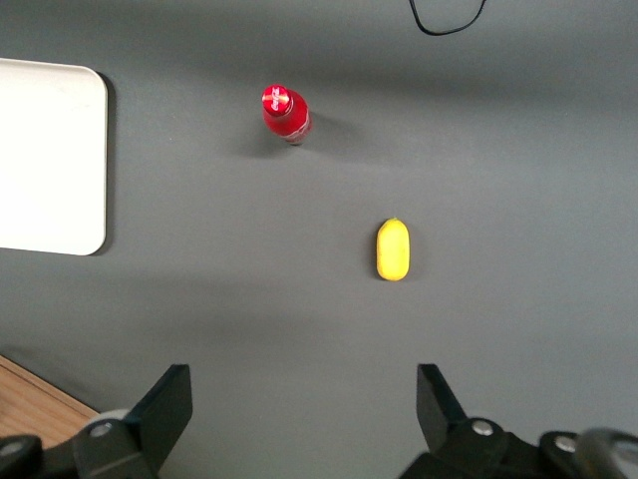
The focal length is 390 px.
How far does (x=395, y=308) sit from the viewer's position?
22.77 inches

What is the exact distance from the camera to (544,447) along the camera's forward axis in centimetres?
8.8

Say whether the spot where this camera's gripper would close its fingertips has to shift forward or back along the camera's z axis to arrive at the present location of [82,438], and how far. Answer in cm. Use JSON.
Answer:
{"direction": "back", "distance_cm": 6.0}

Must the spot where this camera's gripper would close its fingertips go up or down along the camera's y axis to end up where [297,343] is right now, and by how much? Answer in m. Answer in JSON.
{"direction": "down", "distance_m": 0.105}

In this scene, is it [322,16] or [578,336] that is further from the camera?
[578,336]

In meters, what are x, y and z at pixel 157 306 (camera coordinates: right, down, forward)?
(-0.252, 0.101, 0.580)

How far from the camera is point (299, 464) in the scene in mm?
614

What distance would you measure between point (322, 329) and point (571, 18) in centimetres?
56.1

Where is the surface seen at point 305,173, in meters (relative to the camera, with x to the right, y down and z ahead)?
(-0.026, -0.096, 0.552)

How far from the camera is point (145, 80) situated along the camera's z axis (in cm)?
53.6

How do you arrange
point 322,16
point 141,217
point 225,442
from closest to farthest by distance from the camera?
point 322,16, point 141,217, point 225,442

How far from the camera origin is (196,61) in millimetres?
532

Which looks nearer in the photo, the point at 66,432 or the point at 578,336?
the point at 66,432

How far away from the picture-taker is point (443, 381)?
0.12 m

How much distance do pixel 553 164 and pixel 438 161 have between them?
168mm

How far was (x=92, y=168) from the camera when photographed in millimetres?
552

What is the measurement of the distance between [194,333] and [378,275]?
29.2 centimetres

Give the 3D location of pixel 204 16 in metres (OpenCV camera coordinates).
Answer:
(-0.163, -0.308, 0.524)

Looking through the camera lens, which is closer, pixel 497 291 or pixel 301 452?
pixel 497 291

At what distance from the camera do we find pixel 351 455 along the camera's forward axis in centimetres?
61.2

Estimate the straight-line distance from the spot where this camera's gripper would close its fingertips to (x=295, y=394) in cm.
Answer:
48.2

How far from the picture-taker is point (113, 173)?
55.4 cm

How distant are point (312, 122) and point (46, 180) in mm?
397

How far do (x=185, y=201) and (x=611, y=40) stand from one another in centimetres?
63.8

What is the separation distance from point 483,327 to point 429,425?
1.694 feet

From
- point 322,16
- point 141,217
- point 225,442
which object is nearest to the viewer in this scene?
point 322,16

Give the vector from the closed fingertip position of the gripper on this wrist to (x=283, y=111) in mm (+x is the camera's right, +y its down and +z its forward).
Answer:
(-30, -180, 222)
